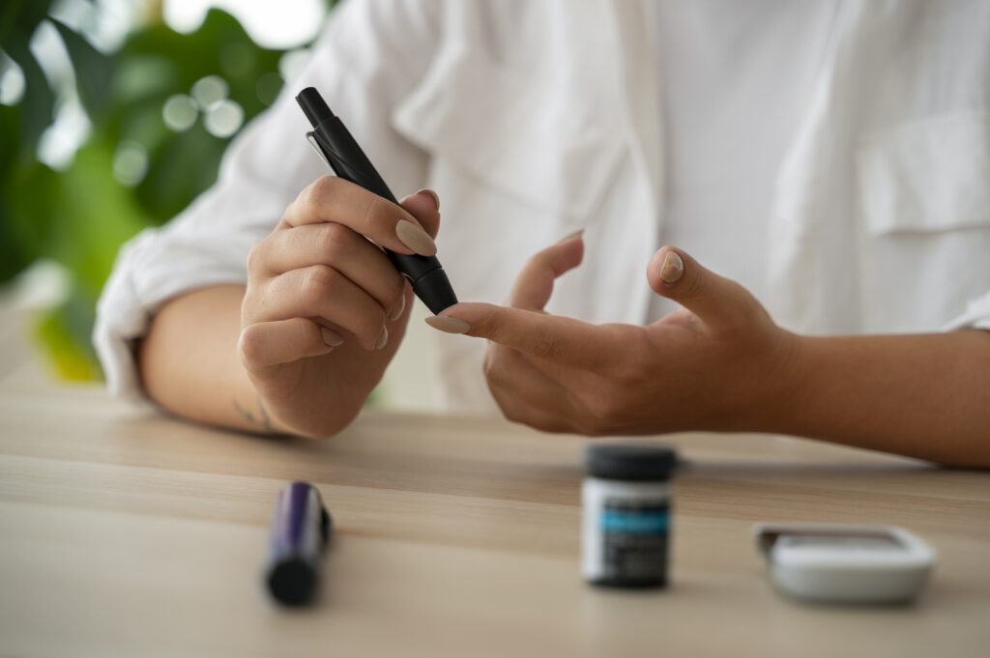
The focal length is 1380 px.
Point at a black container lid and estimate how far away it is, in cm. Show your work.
Location: (630, 462)
Edges: (584, 461), (676, 463)
Apparent size = sqrt((676 - 584)^2 + (463 - 461)^2) = 92 px
Physical size ≈ 3.1 cm
Distance from the camera = focal length * physical size / apparent size = 1380 * 3.1 / 92 = 46.5 cm
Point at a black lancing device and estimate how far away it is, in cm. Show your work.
Location: (373, 182)
Edges: (304, 89), (447, 306)
Apparent size = sqrt((447 - 304)^2 + (306 - 89)^2) = 260 px
Physical size ≈ 11.9 cm
Distance from the camera = focal length * physical size / apparent size = 1380 * 11.9 / 260 = 63.2 cm
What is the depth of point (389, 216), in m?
0.61
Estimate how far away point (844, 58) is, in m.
0.90
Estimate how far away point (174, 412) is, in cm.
80.4
